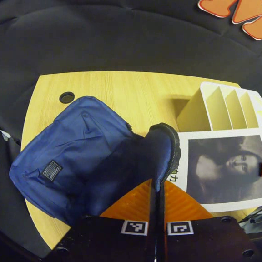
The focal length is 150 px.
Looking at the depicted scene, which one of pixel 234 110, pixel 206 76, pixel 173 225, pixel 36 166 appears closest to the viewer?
pixel 173 225

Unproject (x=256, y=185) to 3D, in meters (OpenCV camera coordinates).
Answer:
(0.186, 0.103, 0.147)

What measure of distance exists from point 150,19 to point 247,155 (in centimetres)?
46.7

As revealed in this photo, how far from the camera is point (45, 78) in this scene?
50.7 cm

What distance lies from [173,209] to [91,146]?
10.87 inches

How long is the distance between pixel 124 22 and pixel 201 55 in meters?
0.37

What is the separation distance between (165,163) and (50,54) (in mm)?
542

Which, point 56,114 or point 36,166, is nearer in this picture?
point 36,166

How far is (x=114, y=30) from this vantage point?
35.2cm

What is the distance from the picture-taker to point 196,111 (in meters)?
0.40

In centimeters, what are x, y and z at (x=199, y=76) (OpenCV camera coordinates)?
(36.3, -33.7, 67.1)

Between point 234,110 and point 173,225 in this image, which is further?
point 234,110

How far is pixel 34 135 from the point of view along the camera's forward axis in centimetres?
39.4

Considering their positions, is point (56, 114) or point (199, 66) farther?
point (199, 66)

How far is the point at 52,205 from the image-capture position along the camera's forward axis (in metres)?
0.24

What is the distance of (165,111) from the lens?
540mm

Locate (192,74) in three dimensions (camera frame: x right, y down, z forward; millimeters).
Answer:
(311, -334, 650)

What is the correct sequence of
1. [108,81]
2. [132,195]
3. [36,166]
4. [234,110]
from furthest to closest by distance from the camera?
[108,81]
[234,110]
[36,166]
[132,195]

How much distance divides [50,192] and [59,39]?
49.1cm

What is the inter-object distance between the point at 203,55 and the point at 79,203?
0.72m

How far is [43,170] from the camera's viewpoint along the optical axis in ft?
0.91

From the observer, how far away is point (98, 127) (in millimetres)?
353

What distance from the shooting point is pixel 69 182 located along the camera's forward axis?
0.957 feet
